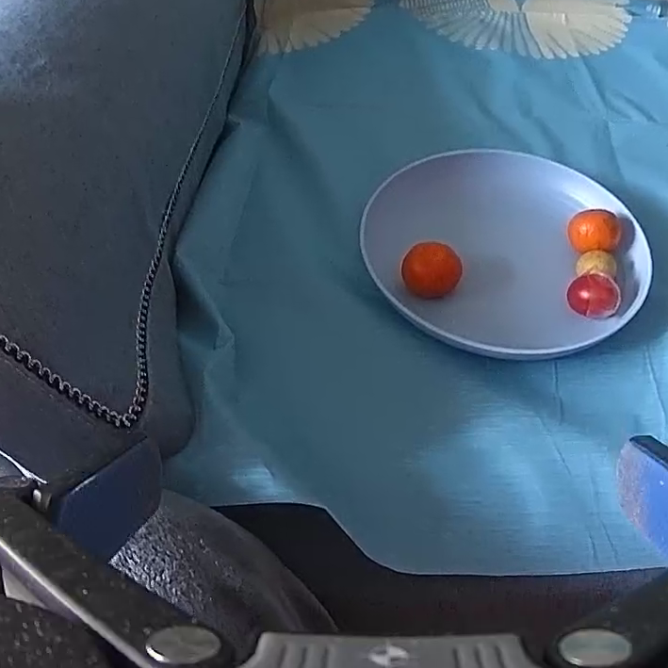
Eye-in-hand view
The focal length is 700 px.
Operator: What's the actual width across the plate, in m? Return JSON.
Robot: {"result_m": 0.197}
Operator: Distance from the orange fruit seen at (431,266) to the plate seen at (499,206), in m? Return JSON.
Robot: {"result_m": 0.100}
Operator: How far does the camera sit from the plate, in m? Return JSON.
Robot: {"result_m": 0.511}
